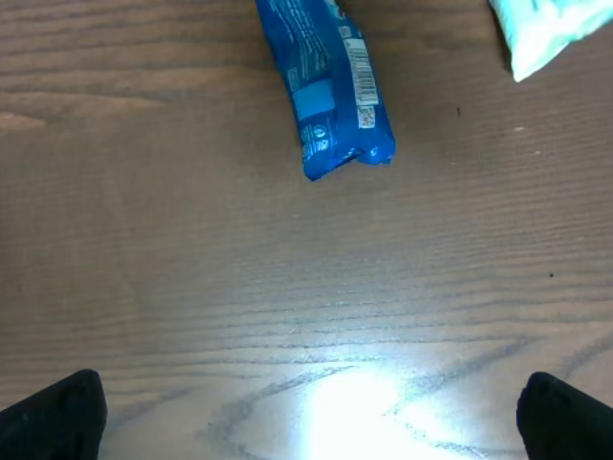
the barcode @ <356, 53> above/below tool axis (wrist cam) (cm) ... up: 6
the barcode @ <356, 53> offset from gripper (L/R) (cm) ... right: 3
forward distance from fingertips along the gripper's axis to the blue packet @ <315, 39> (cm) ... 19
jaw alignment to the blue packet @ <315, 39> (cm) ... right: 0, up: 7
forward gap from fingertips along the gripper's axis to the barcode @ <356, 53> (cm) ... 18
